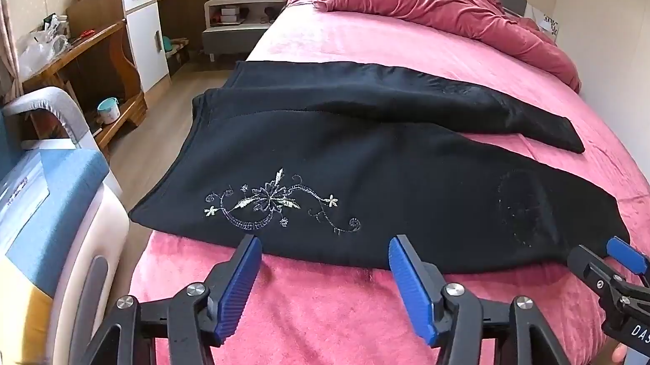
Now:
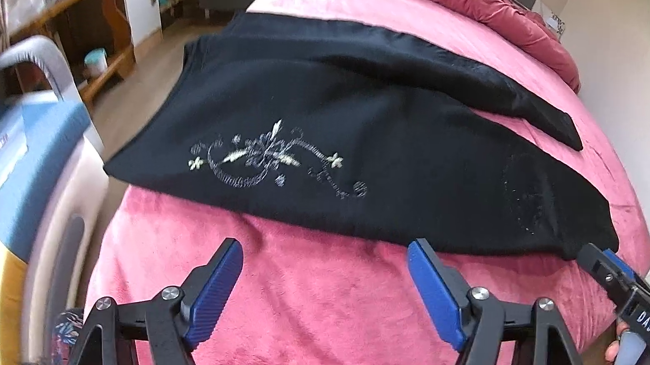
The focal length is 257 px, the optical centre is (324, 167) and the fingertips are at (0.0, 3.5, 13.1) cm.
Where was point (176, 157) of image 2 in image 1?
[192, 206]
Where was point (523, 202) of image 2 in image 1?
[519, 217]
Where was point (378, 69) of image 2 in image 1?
[369, 111]
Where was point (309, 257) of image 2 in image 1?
[312, 286]
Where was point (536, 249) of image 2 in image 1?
[535, 260]
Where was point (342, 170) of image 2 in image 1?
[338, 209]
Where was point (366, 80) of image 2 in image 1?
[358, 122]
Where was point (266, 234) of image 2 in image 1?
[274, 269]
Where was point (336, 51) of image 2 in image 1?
[329, 98]
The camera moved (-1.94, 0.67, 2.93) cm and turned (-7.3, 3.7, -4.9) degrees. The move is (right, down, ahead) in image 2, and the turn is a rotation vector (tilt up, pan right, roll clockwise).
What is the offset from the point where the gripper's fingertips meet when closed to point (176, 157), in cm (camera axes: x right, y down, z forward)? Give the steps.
In image 1: (192, 206)
Lens distortion: too large to triangulate
Estimated depth ~ 19.6 cm
Right of the camera ~ -12.9 cm
Down from the camera ~ -0.9 cm
Offset = (right, down, depth) - fingertips = (-12.9, -0.9, 19.6) - (0.0, 3.5, 13.1) = (-12.9, -4.4, 6.5) cm
Between the fingers? no
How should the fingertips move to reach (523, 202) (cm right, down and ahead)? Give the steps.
In image 1: (519, 217)
Lens distortion: too large to triangulate
Estimated depth ~ 22.5 cm
Right of the camera ~ 22.6 cm
Down from the camera ~ 4.0 cm
Offset = (right, down, depth) - fingertips = (22.6, 4.0, 22.5) - (0.0, 3.5, 13.1) = (22.6, 0.5, 9.4) cm
Between the fingers? no
